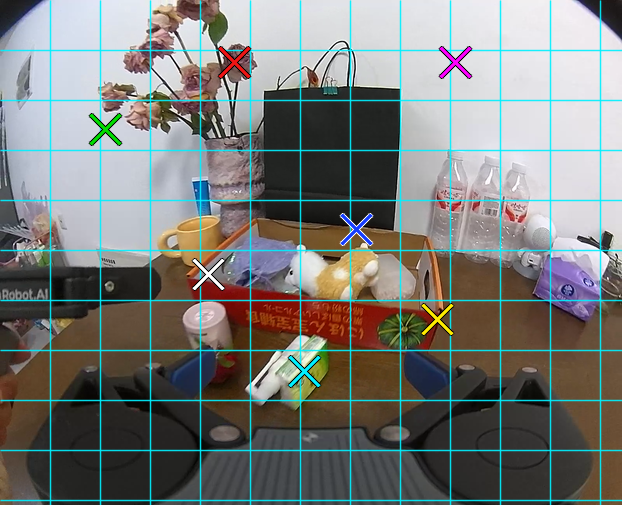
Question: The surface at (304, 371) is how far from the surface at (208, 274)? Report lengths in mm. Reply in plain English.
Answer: Approximately 233 millimetres.

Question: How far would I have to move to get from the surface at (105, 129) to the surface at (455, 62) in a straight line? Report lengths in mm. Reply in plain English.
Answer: I get 1103 millimetres.

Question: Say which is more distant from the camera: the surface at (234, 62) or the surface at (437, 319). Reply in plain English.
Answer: It's the surface at (234, 62).

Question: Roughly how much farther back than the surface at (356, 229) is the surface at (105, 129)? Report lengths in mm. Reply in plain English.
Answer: Close to 238 millimetres.

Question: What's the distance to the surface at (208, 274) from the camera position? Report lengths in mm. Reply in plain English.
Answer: Estimated at 419 millimetres.

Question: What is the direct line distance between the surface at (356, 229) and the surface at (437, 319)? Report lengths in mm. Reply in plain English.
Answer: About 259 millimetres.

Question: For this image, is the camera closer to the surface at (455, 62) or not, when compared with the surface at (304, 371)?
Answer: No.

